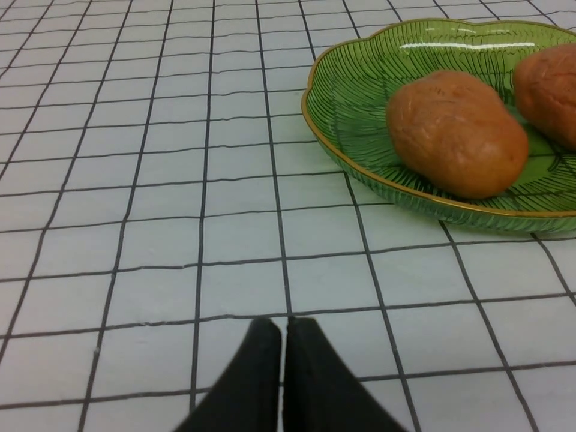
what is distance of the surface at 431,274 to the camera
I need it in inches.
11.7
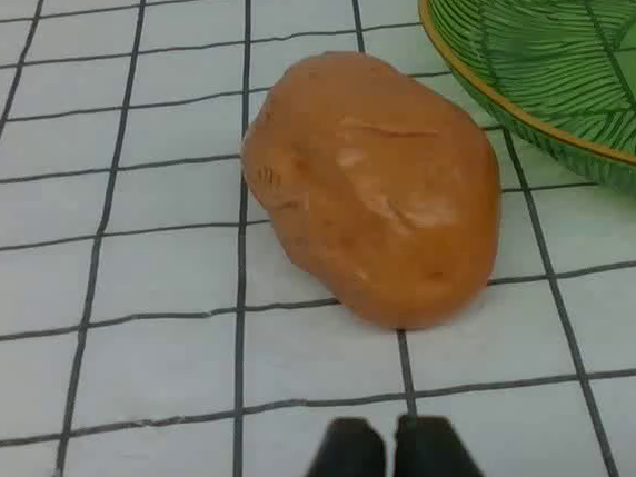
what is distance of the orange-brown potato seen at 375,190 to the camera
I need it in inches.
10.5
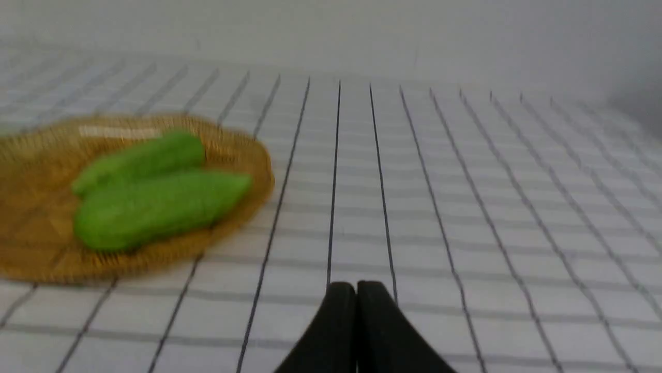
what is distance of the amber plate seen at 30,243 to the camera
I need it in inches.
13.4
